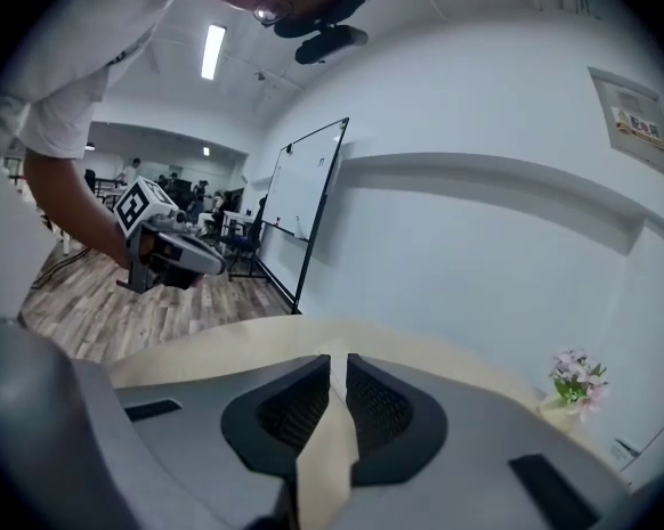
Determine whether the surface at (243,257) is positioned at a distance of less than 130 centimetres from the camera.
No
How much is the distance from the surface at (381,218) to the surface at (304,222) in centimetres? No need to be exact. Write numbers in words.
Fifty-four centimetres
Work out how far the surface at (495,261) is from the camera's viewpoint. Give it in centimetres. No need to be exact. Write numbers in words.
Fifty-nine centimetres
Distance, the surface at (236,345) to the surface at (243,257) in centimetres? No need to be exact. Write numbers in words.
Two hundred seventy-nine centimetres
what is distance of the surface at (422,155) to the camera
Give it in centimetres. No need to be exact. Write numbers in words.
Seventy-five centimetres
